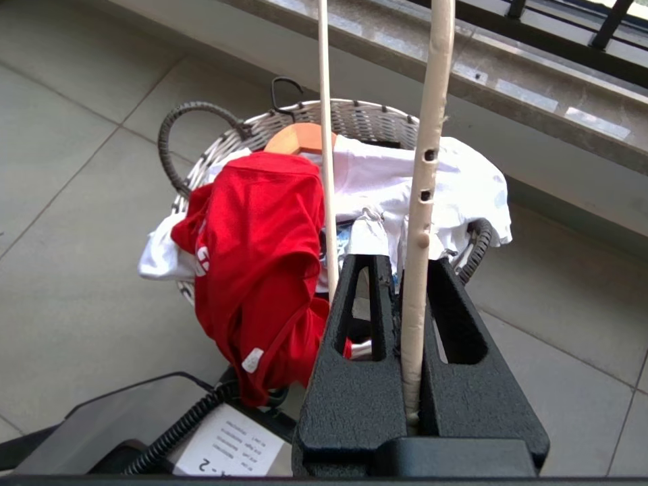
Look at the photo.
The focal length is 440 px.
If the robot picked up the laundry basket at (369, 122) and carried it over to the red garment at (249, 228), would it move up or down in the image?
A) up
B) down
B) down
Is the width of the red garment at (249, 228) too great for fingers that open to 7 cm?
A) No
B) Yes
B) Yes
If you use the red garment at (249, 228) as a reference, is the laundry basket at (369, 122) on the left or the right in the photo?
A) left
B) right
B) right
